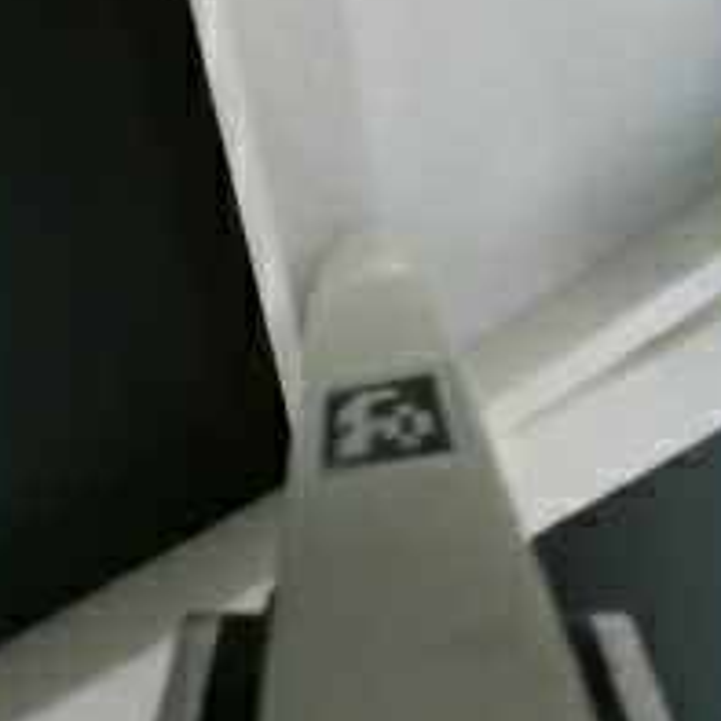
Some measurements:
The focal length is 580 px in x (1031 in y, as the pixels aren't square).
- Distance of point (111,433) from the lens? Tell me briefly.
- That's 18.3 centimetres.
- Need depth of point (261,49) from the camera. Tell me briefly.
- Close to 16.5 centimetres.
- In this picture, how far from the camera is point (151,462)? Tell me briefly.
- I'd say 18.6 centimetres.
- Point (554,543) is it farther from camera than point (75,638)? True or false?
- true
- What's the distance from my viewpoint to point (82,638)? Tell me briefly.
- It's 17.9 centimetres away.
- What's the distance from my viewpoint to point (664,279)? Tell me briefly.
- The camera is 17.2 centimetres from point (664,279).
